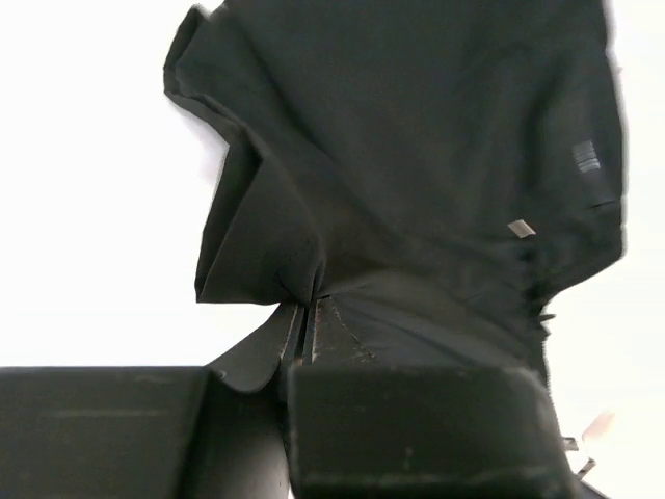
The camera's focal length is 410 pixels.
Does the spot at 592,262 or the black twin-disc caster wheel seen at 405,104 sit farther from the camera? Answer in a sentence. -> No black twin-disc caster wheel in view, so I can't say.
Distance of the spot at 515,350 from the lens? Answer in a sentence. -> Looking through the camera, the spot at 515,350 is about 46.5 cm away.
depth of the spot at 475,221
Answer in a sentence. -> In camera coordinates, the spot at 475,221 has a depth of 40.3 cm.
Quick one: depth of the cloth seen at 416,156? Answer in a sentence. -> Measured from the camera, the cloth seen at 416,156 is 35.5 cm away.
